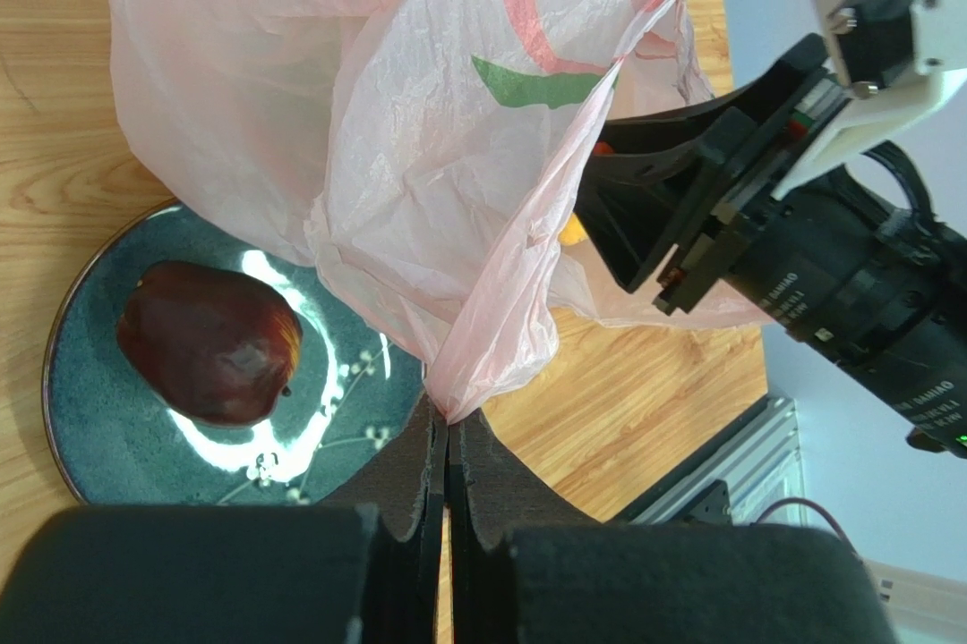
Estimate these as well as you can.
Q1. Any idea how far the pink plastic bag @ 369,128 is from the dark purple fruit @ 210,334? Give it in m. Use a full sentence.
A1. A string stretched from the pink plastic bag @ 369,128 to the dark purple fruit @ 210,334 would measure 0.154 metres.

Q2. How far should the jaws open to grab the dark purple fruit? Give it in m. Use a full sentence.
A2. The span of the dark purple fruit from edge to edge is 0.079 metres.

Q3. Tell me how far into the scene the blue-grey plate sits, measured from the camera. Give it in m. Use a full sentence.
A3. Looking through the camera, the blue-grey plate is about 0.296 metres away.

Q4. Which is at less depth: the pink plastic bag or the dark purple fruit? Use a full sentence.
A4. Checking the pink plastic bag against the dark purple fruit, the one with less depth is the pink plastic bag.

